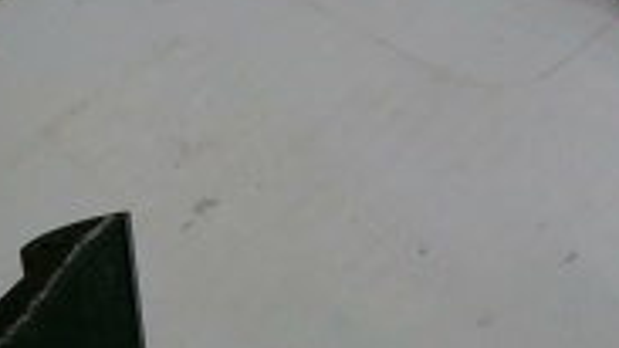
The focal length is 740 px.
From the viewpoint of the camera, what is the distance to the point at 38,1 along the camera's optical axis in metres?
0.401

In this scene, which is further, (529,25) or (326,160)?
(529,25)

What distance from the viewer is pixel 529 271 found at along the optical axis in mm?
210

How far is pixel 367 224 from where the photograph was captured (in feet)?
0.778

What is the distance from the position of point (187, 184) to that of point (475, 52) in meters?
0.119

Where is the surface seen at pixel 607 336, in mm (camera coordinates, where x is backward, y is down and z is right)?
(-190, 44, 80)

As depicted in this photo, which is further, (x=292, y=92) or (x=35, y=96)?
(x=35, y=96)

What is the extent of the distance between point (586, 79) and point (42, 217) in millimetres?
206

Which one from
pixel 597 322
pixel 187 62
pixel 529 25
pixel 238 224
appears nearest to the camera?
pixel 597 322

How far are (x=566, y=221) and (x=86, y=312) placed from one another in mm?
167

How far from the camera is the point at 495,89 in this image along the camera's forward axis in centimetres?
26.5

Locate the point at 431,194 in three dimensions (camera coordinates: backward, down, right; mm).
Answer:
(-239, 7, 40)

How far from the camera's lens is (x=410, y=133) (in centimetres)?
26.1

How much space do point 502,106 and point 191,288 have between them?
0.124m

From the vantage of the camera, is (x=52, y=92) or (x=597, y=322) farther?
(x=52, y=92)

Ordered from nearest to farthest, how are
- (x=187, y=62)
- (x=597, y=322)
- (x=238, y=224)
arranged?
(x=597, y=322)
(x=238, y=224)
(x=187, y=62)

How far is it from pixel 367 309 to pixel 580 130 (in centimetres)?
9.5

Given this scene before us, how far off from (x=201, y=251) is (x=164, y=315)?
26mm

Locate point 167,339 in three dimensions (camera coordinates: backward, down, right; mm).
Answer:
(-227, 51, -43)

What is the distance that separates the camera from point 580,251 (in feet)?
0.689

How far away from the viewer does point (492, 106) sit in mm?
259

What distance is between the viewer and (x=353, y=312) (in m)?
0.216

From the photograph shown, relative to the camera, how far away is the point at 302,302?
0.223 m
